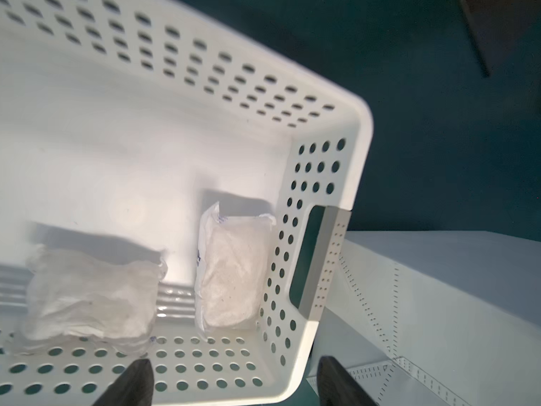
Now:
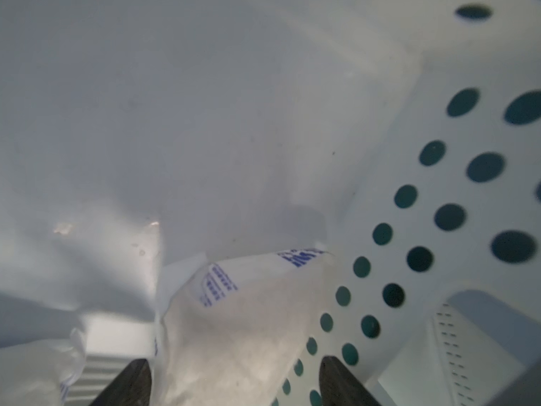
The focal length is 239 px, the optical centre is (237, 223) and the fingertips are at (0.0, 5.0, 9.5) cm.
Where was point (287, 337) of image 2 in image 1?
[255, 246]
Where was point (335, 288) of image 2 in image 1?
[278, 232]
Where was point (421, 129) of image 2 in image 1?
[293, 161]
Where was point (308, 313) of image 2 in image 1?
[263, 238]
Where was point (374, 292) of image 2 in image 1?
[290, 225]
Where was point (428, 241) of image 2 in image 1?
[301, 196]
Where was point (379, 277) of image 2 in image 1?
[290, 218]
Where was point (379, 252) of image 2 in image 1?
[289, 209]
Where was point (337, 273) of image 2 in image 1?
[278, 225]
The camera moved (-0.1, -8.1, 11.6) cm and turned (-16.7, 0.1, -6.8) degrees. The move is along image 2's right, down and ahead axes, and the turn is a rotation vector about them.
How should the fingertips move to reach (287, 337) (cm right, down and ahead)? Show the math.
Match in image 1: (255, 246)
Lens distortion: small
Without the rotation = (255, 246) rotated by (16.7, -0.1, 6.8) degrees = (256, 178)
Disparity in y = 178 − 337 = -159 px
Pixels from centre = 178 − 223 = -45 px
Depth = (focal length × move down − pixels from centre × move ahead) ÷ disparity = (239 × (-8.1) − (-45) × 11.6) ÷ (-159) = (-1935.9 − (-522)) ÷ (-159) = -1413.9 ÷ (-159) = 8.9 cm
Right of the camera ≈ 1.9 cm
Down from the camera ≈ 4.0 cm
From the fingertips = (right, down, depth) − fingertips = (1.9, 4.0, 8.9) − (0.0, 5.0, 9.5) = (1.9, -1.0, -0.6) cm
Is that point where the fingertips would close? maybe
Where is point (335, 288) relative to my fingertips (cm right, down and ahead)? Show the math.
Match in image 1: (278, 232)
Lens distortion: small
Without the rotation = (278, 232) rotated by (16.7, -0.1, 6.8) degrees = (282, 166)
Disparity in y = 166 − 288 = -122 px
Pixels from centre = 166 − 223 = -57 px
Depth = (focal length × move down − pixels from centre × move ahead) ÷ disparity = (239 × (-8.1) − (-57) × 11.6) ÷ (-122) = (-1935.9 − (-661.2)) ÷ (-122) = -1274.7 ÷ (-122) = 10.4 cm
Right of the camera ≈ 4.3 cm
Down from the camera ≈ 2.6 cm
From the fingertips = (right, down, depth) − fingertips = (4.3, 2.6, 10.4) − (0.0, 5.0, 9.5) = (4.3, -2.4, 0.9) cm
Is that point where the fingertips would close? no
